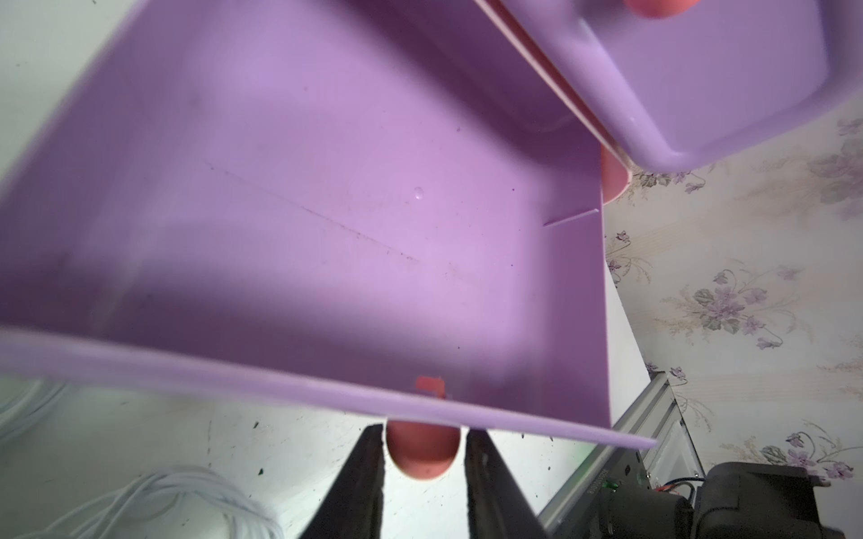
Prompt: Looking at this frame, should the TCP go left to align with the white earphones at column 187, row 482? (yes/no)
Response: yes

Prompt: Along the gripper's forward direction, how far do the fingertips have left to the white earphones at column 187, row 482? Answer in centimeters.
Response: 1.4 centimeters.

